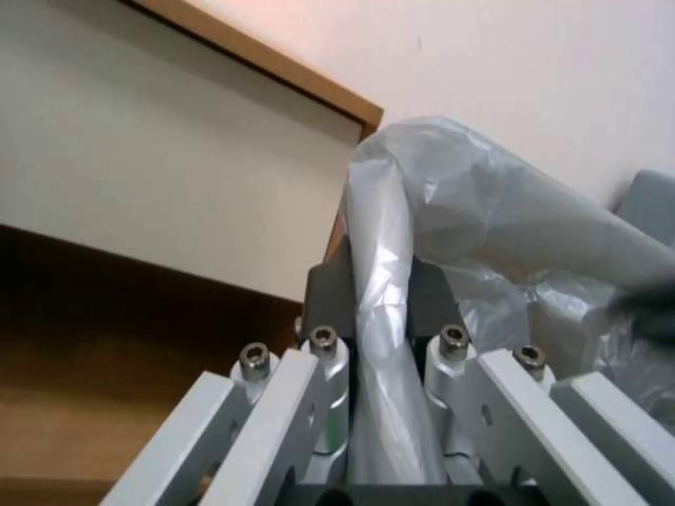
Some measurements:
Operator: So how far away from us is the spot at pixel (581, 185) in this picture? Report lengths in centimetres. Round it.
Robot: Approximately 81 centimetres.
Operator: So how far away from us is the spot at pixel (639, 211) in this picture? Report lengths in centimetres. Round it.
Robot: Approximately 82 centimetres.
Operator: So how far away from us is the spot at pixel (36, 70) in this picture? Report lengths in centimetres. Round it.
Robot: Approximately 23 centimetres.
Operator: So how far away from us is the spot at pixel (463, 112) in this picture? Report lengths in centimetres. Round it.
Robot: Approximately 68 centimetres.
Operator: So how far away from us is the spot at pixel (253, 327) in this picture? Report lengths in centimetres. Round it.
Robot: Approximately 63 centimetres.
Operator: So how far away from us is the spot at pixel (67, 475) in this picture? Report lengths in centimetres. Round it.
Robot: Approximately 36 centimetres.
